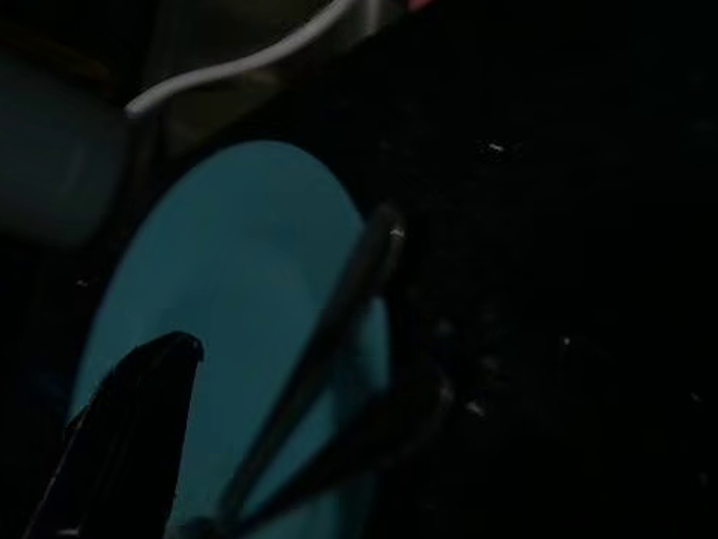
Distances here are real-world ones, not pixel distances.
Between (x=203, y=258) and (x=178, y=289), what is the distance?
0.083 ft

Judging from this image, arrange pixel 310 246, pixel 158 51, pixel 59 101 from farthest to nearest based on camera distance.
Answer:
1. pixel 158 51
2. pixel 59 101
3. pixel 310 246

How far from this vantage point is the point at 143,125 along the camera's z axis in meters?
0.467

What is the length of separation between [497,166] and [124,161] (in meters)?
0.333

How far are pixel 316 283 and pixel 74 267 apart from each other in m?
0.307

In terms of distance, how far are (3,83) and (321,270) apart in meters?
0.296

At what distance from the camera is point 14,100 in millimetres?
380

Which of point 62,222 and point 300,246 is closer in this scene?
point 300,246

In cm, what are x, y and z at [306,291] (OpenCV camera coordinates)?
(-1.8, 0.8, 21.2)

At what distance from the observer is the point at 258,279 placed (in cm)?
24.3

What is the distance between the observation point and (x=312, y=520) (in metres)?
0.167

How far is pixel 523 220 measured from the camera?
6.22 inches

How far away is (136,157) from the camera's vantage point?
1.468ft

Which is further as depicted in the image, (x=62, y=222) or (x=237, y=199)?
(x=62, y=222)

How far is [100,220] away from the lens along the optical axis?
0.424 meters

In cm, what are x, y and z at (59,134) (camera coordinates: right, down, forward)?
(-19.7, -8.9, 39.8)

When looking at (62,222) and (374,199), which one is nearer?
(374,199)

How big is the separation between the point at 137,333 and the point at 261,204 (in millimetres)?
113

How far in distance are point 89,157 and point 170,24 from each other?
0.540ft

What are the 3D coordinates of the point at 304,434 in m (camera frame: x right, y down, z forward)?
(-0.016, 0.049, 0.181)

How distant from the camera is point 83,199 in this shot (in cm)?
41.1

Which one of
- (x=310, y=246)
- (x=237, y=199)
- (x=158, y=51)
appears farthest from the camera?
(x=158, y=51)

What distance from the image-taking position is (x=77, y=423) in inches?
3.23
